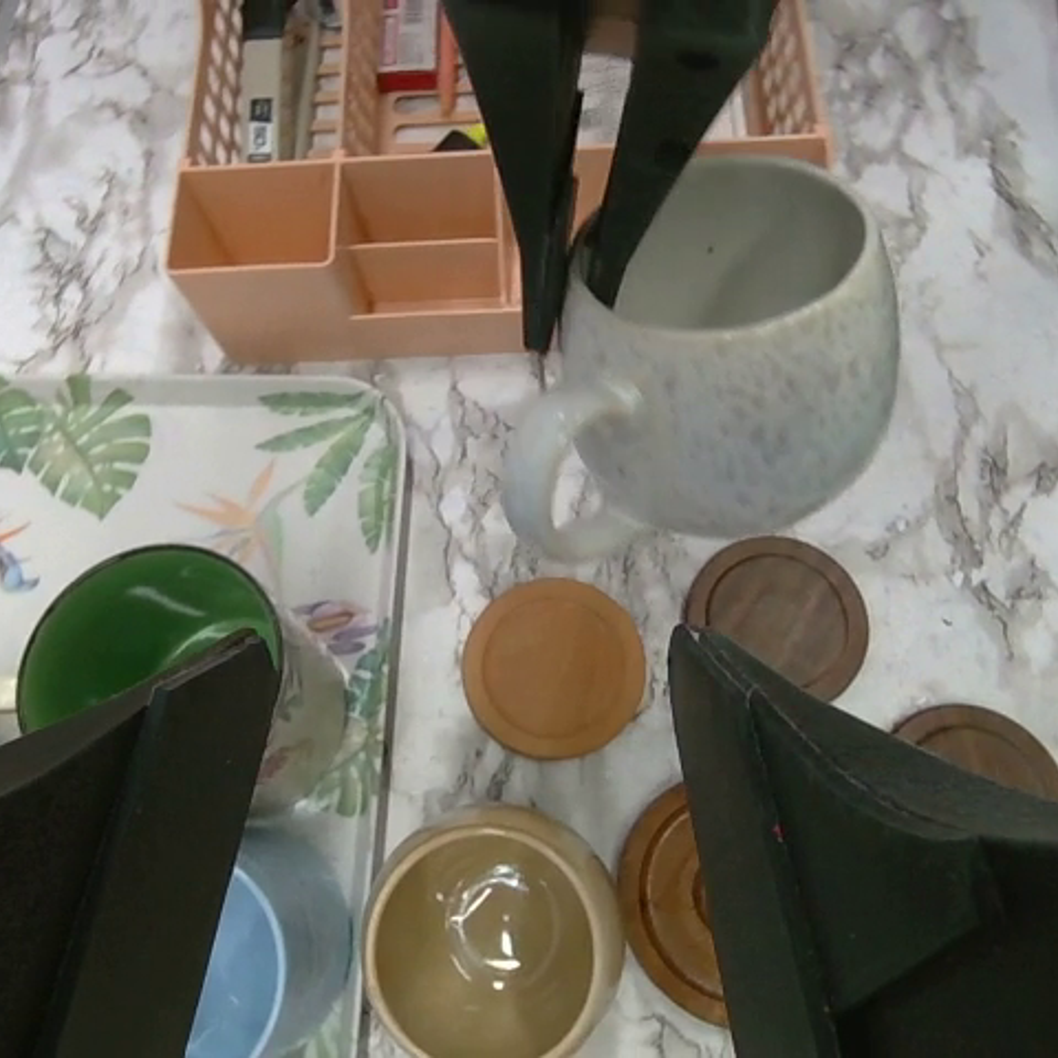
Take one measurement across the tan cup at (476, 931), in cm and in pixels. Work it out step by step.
Real span ≈ 9.3 cm
Edge pixels: (366, 931), (622, 931)
Span in pixels = 622 - 366 = 256 px
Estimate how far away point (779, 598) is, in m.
0.43
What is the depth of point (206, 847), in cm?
11.7
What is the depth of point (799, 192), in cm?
23.5
